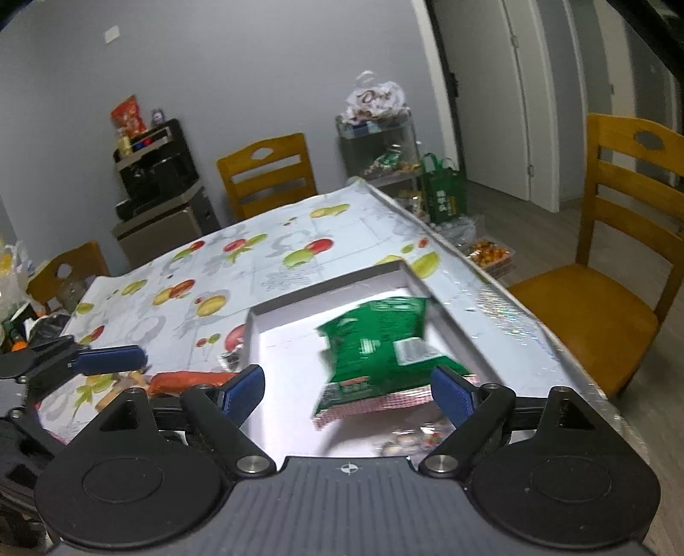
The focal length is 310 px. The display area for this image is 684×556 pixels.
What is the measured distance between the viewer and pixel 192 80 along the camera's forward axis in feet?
3.801

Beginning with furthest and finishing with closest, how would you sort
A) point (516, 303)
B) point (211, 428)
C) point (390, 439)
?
point (516, 303) > point (390, 439) > point (211, 428)

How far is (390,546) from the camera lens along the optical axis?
0.035 meters

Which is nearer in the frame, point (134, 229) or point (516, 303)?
point (516, 303)

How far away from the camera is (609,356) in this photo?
53.3 centimetres

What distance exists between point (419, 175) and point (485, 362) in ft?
4.645

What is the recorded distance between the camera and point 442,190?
157.8 centimetres

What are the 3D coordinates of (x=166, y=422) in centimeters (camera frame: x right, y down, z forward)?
(-5.3, 3.8, 7.6)

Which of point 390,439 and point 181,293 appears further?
point 181,293

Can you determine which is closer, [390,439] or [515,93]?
[390,439]

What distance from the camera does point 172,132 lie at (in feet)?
3.992

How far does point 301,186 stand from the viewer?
1.457m

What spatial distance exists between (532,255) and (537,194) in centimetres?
82.5

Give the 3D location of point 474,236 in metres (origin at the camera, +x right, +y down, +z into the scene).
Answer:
(0.695, -0.304, 1.662)

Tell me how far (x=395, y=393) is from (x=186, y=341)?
330 mm

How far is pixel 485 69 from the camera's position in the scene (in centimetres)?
187.3

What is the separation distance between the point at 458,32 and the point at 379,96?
1624mm

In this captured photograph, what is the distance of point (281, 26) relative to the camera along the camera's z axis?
3.649ft

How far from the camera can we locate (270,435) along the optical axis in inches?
9.82

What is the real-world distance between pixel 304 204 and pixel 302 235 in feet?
0.634

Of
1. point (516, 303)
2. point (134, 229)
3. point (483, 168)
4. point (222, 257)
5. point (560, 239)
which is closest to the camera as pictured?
point (516, 303)

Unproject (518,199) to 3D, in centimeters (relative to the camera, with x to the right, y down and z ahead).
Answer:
(137.8, -74.8, 227.0)

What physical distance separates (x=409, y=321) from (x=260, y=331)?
20.2cm
